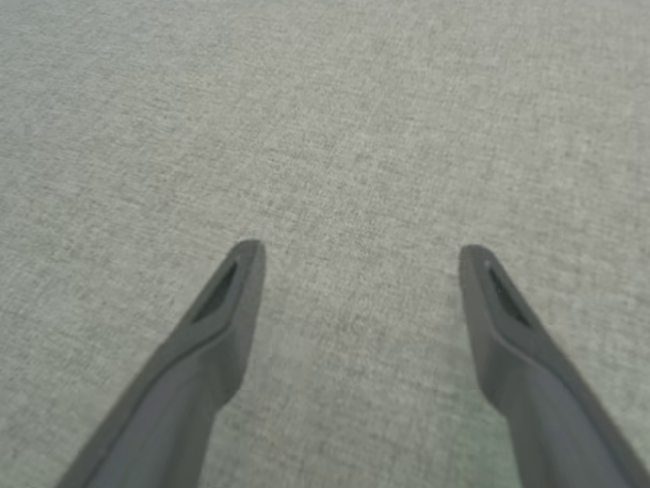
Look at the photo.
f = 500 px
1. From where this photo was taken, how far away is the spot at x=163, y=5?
around 224 mm
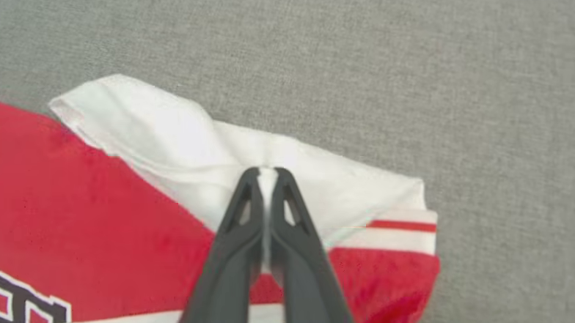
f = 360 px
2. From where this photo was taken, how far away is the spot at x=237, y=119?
around 173 mm
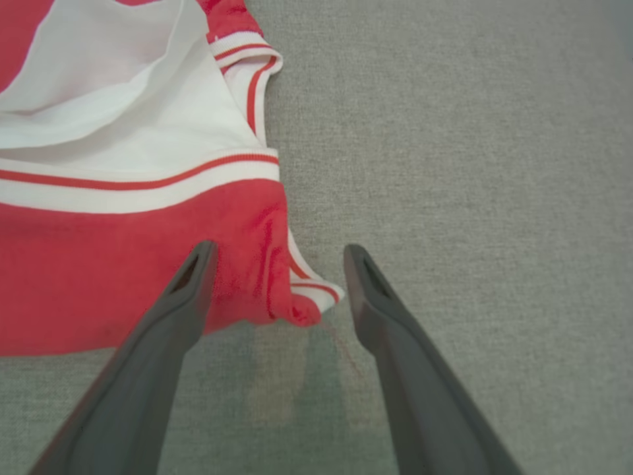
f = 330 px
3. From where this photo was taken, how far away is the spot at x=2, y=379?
around 109 mm
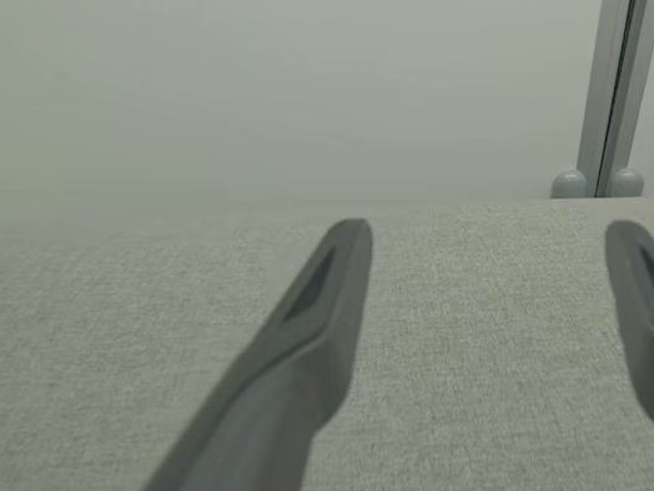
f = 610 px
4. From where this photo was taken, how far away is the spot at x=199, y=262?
around 332 mm
